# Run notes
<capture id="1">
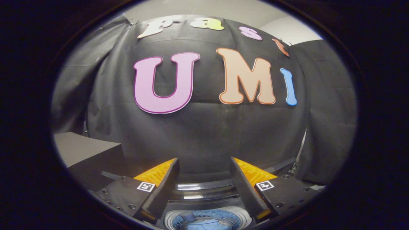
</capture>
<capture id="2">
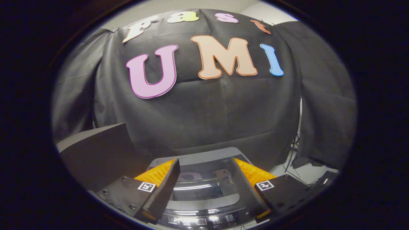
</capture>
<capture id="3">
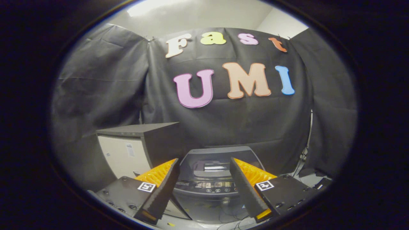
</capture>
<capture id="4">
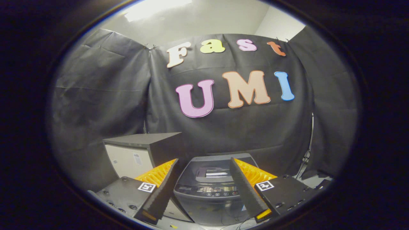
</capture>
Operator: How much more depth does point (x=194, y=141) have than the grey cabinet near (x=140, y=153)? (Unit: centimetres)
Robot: 46.6
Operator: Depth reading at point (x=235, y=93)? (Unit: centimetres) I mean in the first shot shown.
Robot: 41.3
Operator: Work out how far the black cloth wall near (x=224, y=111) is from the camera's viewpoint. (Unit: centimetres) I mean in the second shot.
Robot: 49.9
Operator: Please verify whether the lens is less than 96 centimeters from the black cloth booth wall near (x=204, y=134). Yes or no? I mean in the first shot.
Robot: Yes
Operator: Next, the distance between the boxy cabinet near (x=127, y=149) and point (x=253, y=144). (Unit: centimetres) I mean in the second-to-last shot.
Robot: 72.7
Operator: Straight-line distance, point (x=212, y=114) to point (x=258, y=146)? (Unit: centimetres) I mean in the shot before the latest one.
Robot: 43.0
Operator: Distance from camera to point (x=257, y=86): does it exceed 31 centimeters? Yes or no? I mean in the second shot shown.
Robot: Yes
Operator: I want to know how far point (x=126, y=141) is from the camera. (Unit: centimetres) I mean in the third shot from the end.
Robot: 26.2
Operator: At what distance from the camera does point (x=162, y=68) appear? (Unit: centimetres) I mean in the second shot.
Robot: 41.4
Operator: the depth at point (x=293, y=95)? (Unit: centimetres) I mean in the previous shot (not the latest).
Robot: 61.6
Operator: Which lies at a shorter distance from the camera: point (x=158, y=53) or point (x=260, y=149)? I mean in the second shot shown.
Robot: point (x=158, y=53)
